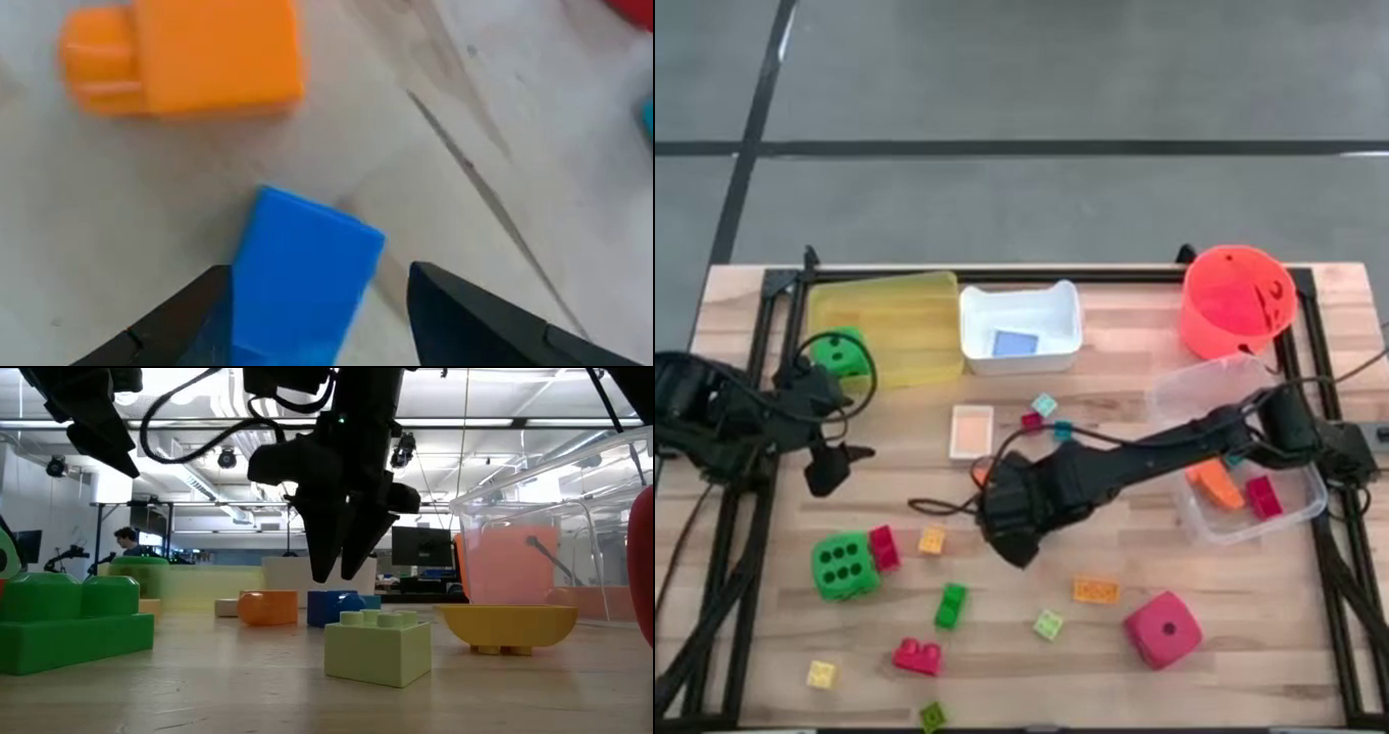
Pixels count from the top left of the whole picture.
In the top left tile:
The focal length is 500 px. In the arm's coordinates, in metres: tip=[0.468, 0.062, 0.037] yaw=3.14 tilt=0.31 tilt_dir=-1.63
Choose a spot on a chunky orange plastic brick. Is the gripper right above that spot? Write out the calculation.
Chunky orange plastic brick: at (204, 26)
Going straight down, the gripper lands at: (328, 282)
Offset right in the picture ≈ -0.029 m
Offset up in the picture ≈ 0.059 m
Picture right, in the arm's axes = (cos(yaw), sin(yaw)) = (cos(3.14), sin(3.14)) = (-1.000, 0.002)
Picture up, in the arm's axes = (-sin(yaw), cos(yaw)) = (-0.002, -1.000)
Move = offset right × picture right + offset up × picture up = -0.029 × (-1.000, 0.002) + 0.059 × (-0.002, -1.000) = (0.029, -0.059) m
Goal = tip + move = (0.468, 0.062) + (0.029, -0.059) = (0.497, 0.003) m
Distance to move = √(0.029² + (-0.059)²) = 0.066 m
Lined up (within 0.02 m)? 0.066 ≥ 0.02, so no
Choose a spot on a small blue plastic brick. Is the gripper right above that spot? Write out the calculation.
Small blue plastic brick: at (295, 299)
Going straight down, the gripper lands at: (328, 282)
Offset right in the picture ≈ -0.008 m
Offset up in the picture ≈ -0.005 m
Picture right, in the arm's axes = (cos(yaw), sin(yaw)) = (cos(3.14), sin(3.14)) = (-1.000, 0.002)
Picture up, in the arm's axes = (-sin(yaw), cos(yaw)) = (-0.002, -1.000)
Move = offset right × picture right + offset up × picture up = -0.008 × (-1.000, 0.002) + (-0.005) × (-0.002, -1.000) = (0.008, 0.005) m
Goal = tip + move = (0.468, 0.062) + (0.008, 0.005) = (0.476, 0.067) m
Distance to move = √(0.008² + 0.005²) = 0.009 m
Lined up (within 0.02 m)? 0.009 < 0.02, so yes
